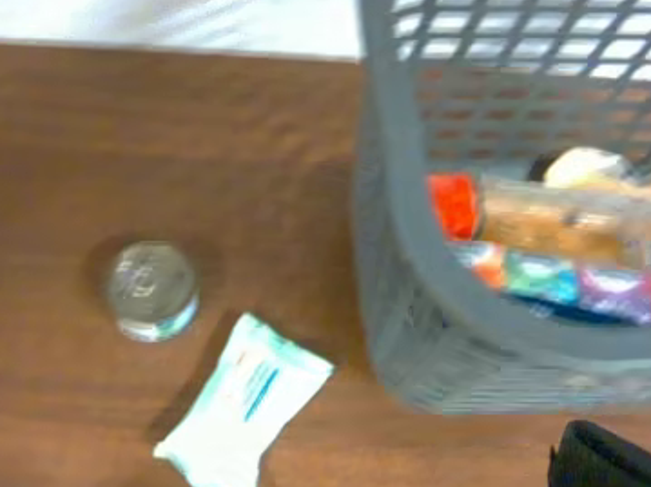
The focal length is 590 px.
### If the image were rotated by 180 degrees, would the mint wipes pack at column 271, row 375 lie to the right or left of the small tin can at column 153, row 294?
left

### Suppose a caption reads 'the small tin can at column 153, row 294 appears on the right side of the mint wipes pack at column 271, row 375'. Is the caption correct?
no

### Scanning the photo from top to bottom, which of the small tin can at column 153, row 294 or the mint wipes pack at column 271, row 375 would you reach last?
the mint wipes pack

